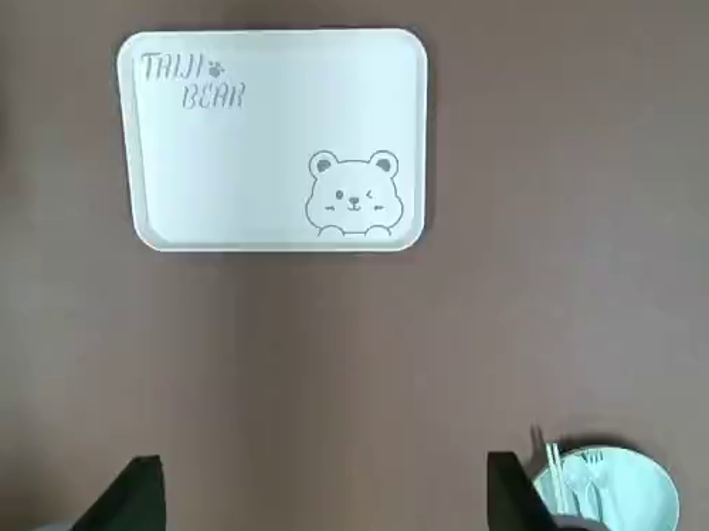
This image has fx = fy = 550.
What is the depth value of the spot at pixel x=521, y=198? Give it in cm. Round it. 57 centimeters
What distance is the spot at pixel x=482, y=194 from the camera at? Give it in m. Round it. 0.57 meters
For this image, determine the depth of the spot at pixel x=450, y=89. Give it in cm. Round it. 55 centimeters
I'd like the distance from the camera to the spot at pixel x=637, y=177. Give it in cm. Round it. 56 centimeters
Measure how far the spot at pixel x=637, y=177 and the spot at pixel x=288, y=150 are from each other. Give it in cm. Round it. 36 centimeters
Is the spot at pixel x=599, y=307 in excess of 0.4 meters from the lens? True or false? true
